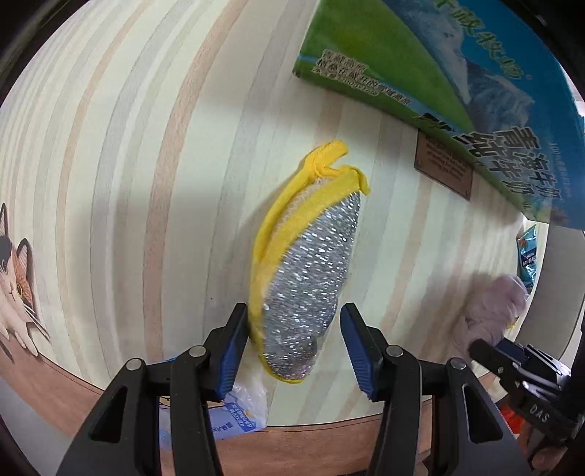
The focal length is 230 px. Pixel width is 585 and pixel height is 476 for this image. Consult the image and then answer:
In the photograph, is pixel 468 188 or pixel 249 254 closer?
pixel 249 254

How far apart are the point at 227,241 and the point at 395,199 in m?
0.09

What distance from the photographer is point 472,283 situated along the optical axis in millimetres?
147

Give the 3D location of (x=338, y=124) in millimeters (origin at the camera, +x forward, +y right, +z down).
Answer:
(100, 22, -63)

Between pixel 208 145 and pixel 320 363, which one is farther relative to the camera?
pixel 320 363

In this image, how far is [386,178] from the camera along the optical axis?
111 mm

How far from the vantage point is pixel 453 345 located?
0.520 feet

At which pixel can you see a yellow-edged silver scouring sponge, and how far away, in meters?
(307, 278), 0.090 meters

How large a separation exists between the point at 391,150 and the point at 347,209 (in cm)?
5.3

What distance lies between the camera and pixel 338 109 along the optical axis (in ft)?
0.32

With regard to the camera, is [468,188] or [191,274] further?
[468,188]

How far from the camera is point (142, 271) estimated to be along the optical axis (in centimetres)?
9.5

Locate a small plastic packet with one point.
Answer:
(241, 414)

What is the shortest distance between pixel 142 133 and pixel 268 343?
4.70 inches

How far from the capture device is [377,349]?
0.07 metres

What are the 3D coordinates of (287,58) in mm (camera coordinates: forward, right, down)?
(86, -4, -99)

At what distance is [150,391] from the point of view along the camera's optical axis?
0.05m

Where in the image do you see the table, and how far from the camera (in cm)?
[146, 183], 8.7 cm

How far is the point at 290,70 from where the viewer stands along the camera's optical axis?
0.09 meters

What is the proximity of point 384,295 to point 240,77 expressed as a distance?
0.473 ft
